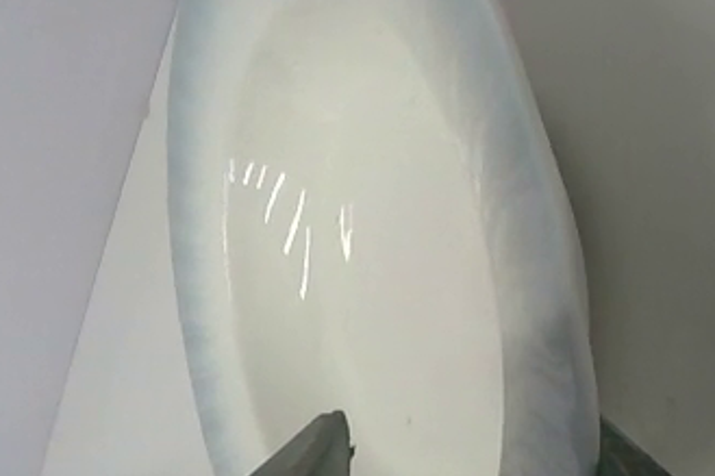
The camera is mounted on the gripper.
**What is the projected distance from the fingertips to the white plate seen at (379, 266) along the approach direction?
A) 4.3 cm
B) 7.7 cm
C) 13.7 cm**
B)

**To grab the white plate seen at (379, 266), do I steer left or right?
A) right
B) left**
B)

